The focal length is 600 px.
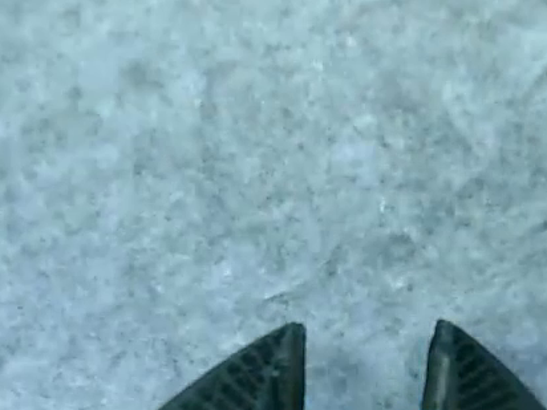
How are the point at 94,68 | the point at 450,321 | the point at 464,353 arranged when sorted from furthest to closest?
1. the point at 94,68
2. the point at 450,321
3. the point at 464,353

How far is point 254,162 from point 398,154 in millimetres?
36

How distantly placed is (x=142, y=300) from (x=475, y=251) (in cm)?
9.3

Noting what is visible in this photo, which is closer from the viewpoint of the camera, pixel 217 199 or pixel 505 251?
pixel 505 251

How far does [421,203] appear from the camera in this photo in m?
0.135

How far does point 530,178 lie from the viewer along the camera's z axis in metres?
0.124

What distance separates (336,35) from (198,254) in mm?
67

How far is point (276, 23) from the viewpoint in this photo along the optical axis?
0.140 metres

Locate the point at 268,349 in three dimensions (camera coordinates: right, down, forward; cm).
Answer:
(-0.1, 2.9, 12.2)

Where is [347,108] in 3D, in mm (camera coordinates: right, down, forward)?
(17, -22, 138)

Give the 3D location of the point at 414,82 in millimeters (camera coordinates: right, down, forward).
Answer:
(31, -27, 130)

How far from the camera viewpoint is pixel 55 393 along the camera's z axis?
19.3cm

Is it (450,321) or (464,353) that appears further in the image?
(450,321)

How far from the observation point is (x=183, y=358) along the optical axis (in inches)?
6.72

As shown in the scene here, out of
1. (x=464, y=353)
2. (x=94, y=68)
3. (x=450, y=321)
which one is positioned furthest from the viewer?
(x=94, y=68)

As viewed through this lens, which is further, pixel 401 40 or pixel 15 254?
pixel 15 254

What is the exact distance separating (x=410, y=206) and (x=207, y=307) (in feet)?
0.206

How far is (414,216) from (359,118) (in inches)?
1.03

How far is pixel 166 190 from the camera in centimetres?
16.1

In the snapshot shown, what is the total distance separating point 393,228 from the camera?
139mm

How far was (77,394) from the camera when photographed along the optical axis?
189 millimetres

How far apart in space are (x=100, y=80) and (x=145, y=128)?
1.7 cm

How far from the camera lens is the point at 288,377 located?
0.116 metres
